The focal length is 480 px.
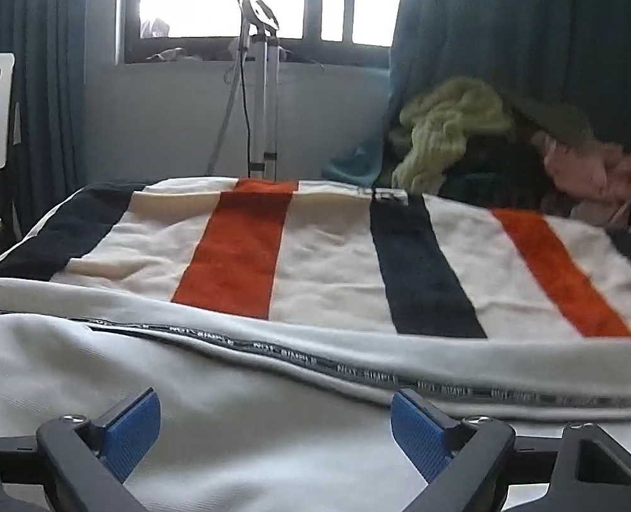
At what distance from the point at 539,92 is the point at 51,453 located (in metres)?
1.951

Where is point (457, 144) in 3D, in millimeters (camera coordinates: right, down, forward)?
(428, -335, 1359)

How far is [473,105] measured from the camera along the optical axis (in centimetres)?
145.9

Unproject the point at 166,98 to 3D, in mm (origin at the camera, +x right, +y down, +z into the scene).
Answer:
(-547, -597, 1643)

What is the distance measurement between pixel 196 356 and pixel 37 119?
1.669 m

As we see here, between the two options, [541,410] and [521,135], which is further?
[521,135]

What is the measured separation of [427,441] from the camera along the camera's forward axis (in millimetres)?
115

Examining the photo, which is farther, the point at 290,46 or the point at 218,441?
the point at 290,46

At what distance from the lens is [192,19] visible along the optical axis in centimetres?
167.7

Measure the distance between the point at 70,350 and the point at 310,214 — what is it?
0.429 m

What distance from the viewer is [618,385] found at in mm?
284

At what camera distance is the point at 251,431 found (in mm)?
241

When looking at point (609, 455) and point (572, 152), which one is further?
point (572, 152)

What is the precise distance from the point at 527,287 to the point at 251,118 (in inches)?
52.37

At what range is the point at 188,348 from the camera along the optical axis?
0.277 metres

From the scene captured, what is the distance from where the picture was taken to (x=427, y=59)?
156.1 cm

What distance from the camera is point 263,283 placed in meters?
0.464

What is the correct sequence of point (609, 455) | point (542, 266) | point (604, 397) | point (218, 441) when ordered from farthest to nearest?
point (542, 266), point (604, 397), point (218, 441), point (609, 455)

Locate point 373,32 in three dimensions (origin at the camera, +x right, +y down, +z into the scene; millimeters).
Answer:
(240, -885, 1722)

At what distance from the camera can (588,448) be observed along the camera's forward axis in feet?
0.271

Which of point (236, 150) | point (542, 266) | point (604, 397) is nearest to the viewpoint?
point (604, 397)

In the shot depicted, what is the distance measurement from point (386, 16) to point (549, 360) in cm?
172.1

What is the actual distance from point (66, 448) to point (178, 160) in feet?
5.749
